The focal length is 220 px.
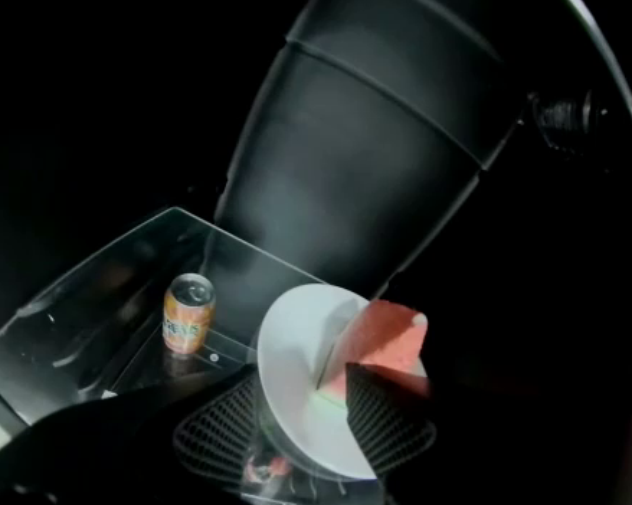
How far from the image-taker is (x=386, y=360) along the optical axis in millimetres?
124

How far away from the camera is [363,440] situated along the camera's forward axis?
0.242 ft

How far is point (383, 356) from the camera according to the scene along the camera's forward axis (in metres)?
0.125

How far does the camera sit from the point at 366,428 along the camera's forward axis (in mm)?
74

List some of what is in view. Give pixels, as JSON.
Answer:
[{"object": "orange drink can", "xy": [186, 314]}, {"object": "white plate", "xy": [295, 377]}, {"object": "red watermelon wedge", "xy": [383, 343]}, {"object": "glass shelf", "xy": [85, 325]}]

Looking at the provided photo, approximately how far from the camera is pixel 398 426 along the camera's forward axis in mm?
58

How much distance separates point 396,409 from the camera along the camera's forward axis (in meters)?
0.059

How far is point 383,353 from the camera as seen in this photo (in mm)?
125

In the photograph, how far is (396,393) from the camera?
0.209ft
